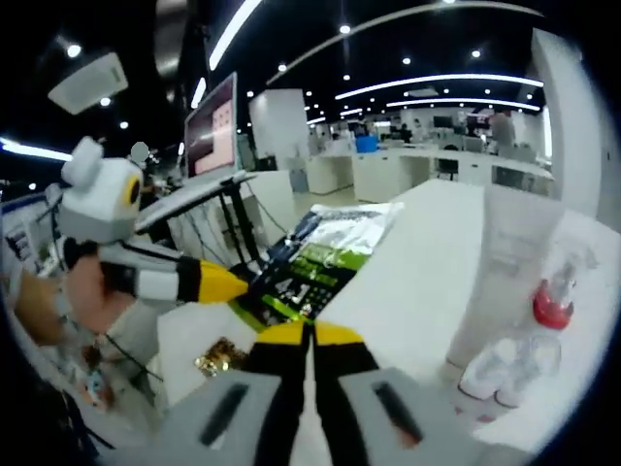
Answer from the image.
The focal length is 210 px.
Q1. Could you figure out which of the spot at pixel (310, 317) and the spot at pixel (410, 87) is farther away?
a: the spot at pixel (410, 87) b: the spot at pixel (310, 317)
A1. a

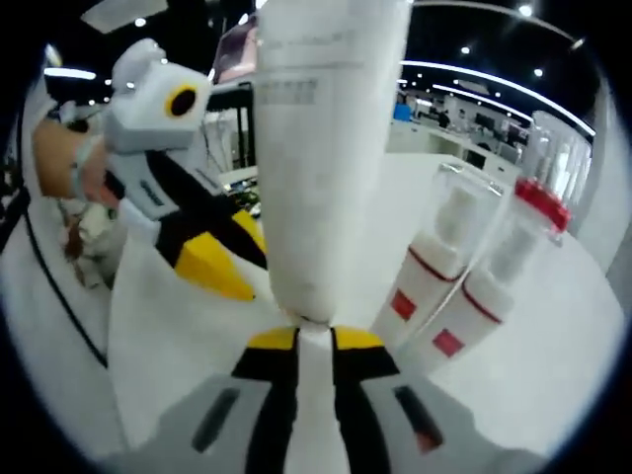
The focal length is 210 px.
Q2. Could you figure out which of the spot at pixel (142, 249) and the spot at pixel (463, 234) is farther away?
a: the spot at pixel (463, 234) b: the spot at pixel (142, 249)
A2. b

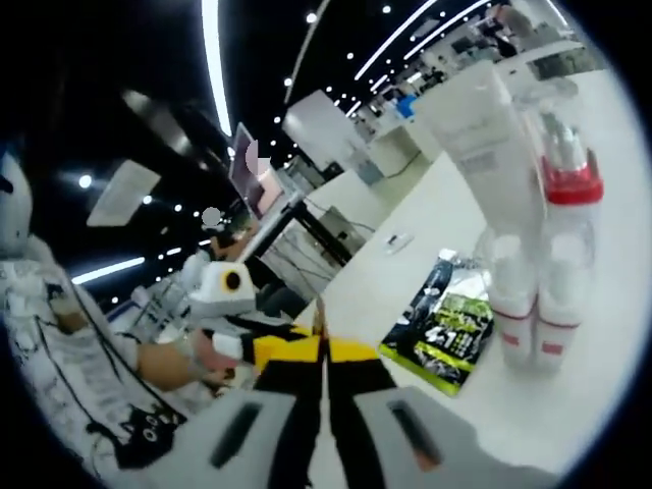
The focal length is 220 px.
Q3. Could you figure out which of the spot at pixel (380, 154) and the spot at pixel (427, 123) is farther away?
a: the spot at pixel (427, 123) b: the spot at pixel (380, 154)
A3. b

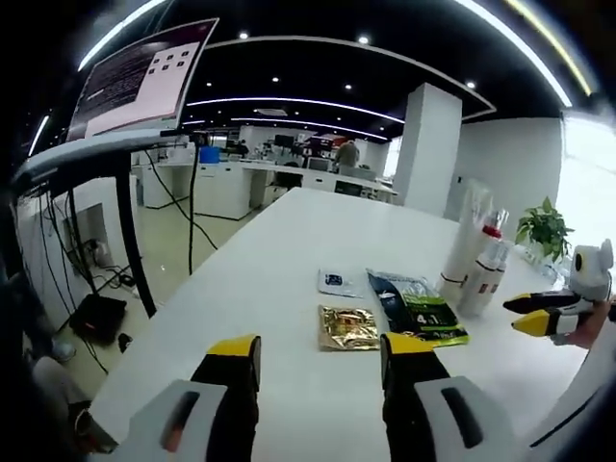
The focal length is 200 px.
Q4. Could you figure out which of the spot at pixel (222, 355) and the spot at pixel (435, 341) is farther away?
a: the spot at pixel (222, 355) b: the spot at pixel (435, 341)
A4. b

